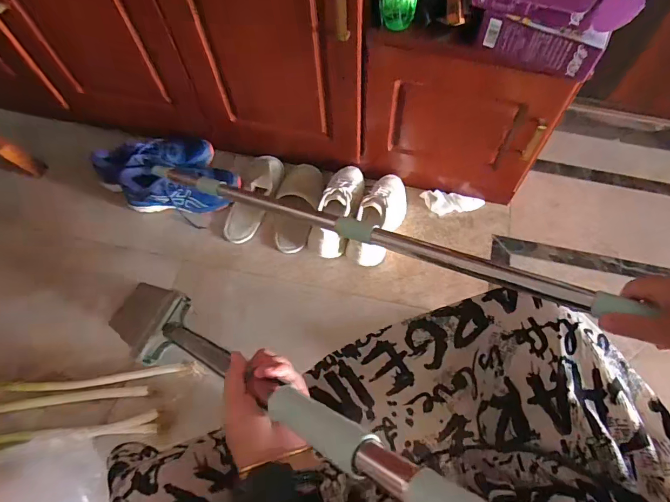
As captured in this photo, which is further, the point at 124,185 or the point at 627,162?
the point at 627,162

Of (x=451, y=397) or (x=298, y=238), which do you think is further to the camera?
(x=298, y=238)

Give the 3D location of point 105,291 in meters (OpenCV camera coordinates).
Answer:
(-0.555, 0.099, 1.039)

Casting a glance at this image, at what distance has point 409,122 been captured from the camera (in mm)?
928

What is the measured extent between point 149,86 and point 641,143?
1.588 metres

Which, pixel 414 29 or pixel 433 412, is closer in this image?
pixel 433 412

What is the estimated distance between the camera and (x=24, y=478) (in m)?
0.694

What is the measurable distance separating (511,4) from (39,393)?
1158 mm

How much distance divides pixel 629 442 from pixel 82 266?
44.57 inches

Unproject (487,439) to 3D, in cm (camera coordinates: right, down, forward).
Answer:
(17.3, 21.4, 43.2)

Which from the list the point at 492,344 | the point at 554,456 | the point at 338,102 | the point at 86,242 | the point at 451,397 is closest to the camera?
the point at 554,456

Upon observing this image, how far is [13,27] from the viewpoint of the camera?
98.8 cm

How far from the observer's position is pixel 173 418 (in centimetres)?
83.2

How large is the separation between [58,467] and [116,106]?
900 millimetres

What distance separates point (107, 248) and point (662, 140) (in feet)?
5.701

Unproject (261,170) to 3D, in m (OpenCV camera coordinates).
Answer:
(-0.200, -0.223, 1.133)

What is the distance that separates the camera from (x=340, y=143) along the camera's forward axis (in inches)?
39.96

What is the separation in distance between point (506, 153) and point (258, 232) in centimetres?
65.3

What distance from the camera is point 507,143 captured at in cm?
87.1

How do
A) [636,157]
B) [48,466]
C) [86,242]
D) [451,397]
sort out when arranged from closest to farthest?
[451,397], [48,466], [86,242], [636,157]

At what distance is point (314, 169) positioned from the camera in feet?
3.736

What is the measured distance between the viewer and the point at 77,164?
51.50 inches

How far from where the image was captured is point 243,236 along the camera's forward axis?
1.064 meters
